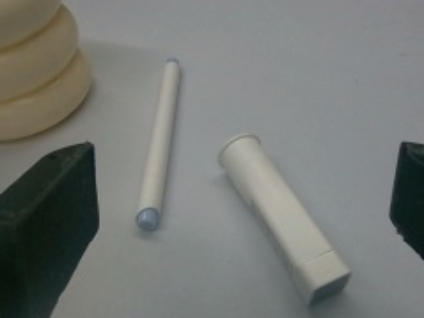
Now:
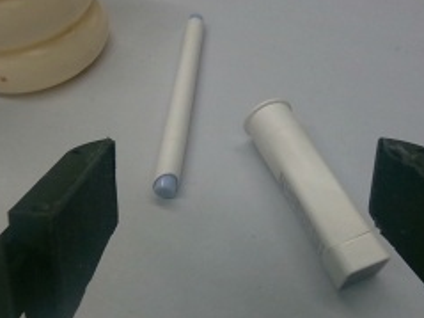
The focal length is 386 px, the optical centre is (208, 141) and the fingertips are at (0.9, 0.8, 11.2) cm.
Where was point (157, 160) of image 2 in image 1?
[139, 196]
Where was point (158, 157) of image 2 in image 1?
[140, 192]
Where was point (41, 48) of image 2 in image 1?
[29, 97]
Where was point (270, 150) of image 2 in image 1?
[241, 180]
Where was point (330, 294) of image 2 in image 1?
[302, 310]
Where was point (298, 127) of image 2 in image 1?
[267, 158]
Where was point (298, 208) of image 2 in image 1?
[269, 232]
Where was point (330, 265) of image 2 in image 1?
[299, 283]
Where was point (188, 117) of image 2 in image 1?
[167, 154]
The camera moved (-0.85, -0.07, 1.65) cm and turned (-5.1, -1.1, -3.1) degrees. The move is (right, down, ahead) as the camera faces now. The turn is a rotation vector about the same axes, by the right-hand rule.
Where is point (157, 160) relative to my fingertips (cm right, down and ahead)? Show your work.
In image 1: (139, 196)
Lens distortion: small, but the shift is too small to rely on once the turn is undone
Depth by eye ≈ 19.0 cm
Right of the camera = (x − centre x) × depth / focal length = (157 − 208) × 19.0 / 386 = -2.5 cm
Down from the camera = (y − centre y) × depth / focal length = (160 − 141) × 19.0 / 386 = 0.9 cm
From the fingertips = (right, down, depth) − fingertips = (-2.5, 0.9, 19.0) − (0.9, 0.8, 11.2) = (-3.4, 0.1, 7.8) cm
Between the fingers? no
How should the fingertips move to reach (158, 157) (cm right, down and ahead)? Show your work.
In image 1: (140, 192)
Lens distortion: small
Corrected for the turn = (140, 192) rotated by (5.1, 1.1, 3.1) degrees = (146, 154)
Disparity in x = 146 − 158 = -12 px
Pixels from centre = 146 − 208 = -62 px
Depth = (focal length × move right − pixels from centre × move ahead) / disparity = (386 × (-0.85) − (-62) × 1.65) / (-12) = (-328.1 − (-102.3)) / (-12) = -225.8 / (-12) = 18.8 cm
Right of the camera = (x − centre x) × depth / focal length = (158 − 208) × 18.8 / 386 = -2.4 cm
Down from the camera = (y − centre y) × depth / focal length = (157 − 141) × 18.8 / 386 = 0.8 cm
From the fingertips = (right, down, depth) − fingertips = (-2.4, 0.8, 18.8) − (0.9, 0.8, 11.2) = (-3.3, 0.0, 7.6) cm
Between the fingers? no
